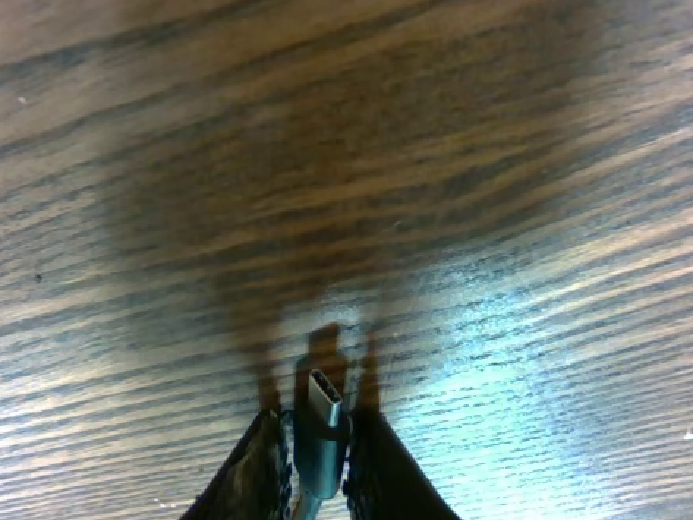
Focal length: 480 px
Input: How far away does pixel x=60, y=334 sit from the point where this was shot? Use inches. Leave out the unit.
Output: 3.4
Input: From this vantage point, how far off is pixel x=610, y=38? Use inches. Leave out the unit.
Output: 2.3
Input: i need the depth for pixel x=40, y=151
Use inches. Leave out the unit.
Output: 2.7
Input: Estimate depth: pixel x=380, y=322. Use inches. Leave out the unit.
Output: 3.3
Input: Tell me the distance between pixel x=175, y=429 and pixel x=60, y=334. Use inches. Leave out the unit.
Output: 1.2
Input: Work out whether pixel x=325, y=182 or pixel x=175, y=429 is the more distant one.
Output: pixel x=175, y=429
Input: From this vantage point, how far off is pixel x=396, y=305? Use inches. Leave out the unit.
Output: 3.2
